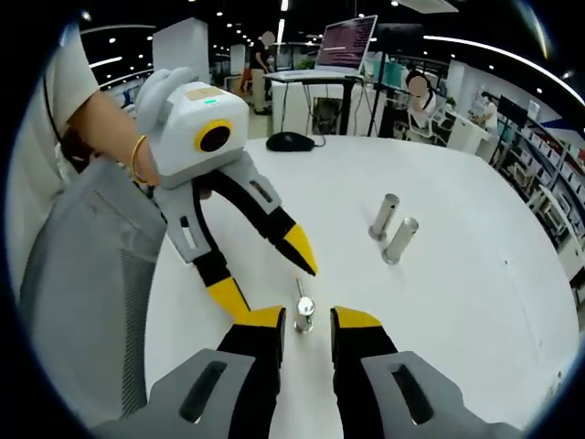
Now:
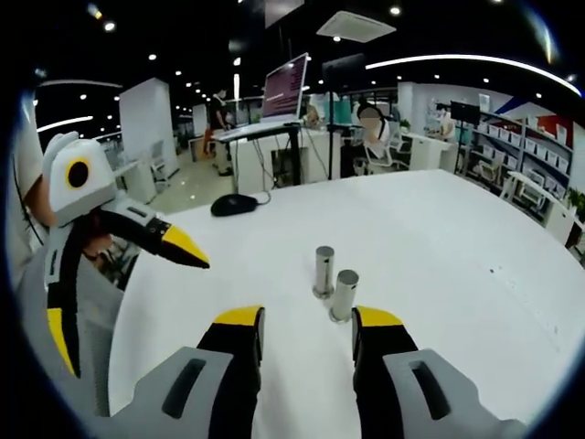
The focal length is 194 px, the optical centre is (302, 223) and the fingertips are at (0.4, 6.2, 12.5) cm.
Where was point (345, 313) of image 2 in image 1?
[396, 255]
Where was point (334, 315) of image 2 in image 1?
[386, 256]
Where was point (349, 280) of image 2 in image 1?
[412, 225]
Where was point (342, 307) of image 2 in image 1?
[396, 249]
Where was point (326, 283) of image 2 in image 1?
[383, 227]
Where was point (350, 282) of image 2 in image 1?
[413, 227]
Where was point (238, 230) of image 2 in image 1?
[295, 166]
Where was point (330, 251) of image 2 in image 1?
[396, 199]
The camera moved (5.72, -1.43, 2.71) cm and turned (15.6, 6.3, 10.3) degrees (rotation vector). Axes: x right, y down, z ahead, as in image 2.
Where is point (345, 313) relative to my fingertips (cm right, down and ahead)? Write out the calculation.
In image 1: (396, 255)
Lens distortion: too large to triangulate
Depth by eye ≈ 17.9 cm
Right of the camera ≈ 4.4 cm
Down from the camera ≈ 9.1 cm
From the fingertips = (right, down, depth) - fingertips = (4.4, 9.1, 17.9) - (0.4, 6.2, 12.5) = (4.0, 2.9, 5.4) cm
Is that point where the fingertips would close? no
